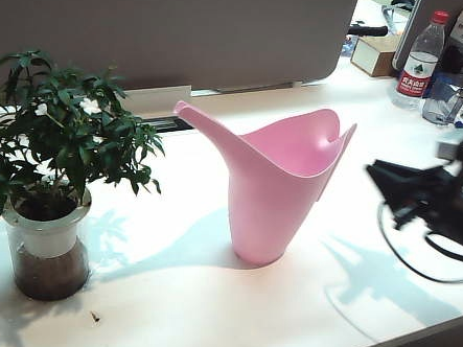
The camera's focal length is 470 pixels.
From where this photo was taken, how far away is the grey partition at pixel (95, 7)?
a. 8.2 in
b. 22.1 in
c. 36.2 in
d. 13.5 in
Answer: c
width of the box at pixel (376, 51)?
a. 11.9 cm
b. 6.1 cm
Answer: a
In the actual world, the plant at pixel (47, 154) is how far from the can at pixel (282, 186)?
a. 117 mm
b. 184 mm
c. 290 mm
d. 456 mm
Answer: c
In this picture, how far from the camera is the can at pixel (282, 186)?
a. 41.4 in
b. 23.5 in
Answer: b
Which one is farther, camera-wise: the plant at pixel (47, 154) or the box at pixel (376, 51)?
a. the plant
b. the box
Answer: b
